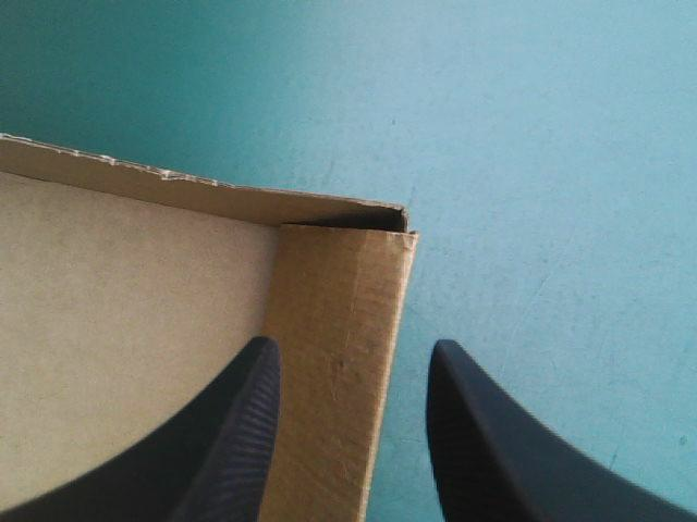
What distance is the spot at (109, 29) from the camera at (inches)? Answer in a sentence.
The estimated depth of the spot at (109, 29) from the camera is 11.2 in.

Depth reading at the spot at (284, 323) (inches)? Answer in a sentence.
In camera coordinates, the spot at (284, 323) has a depth of 9.7 in.

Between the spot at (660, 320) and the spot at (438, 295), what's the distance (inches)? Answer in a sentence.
Measured point to point, the spot at (660, 320) and the spot at (438, 295) are 4.7 in apart.

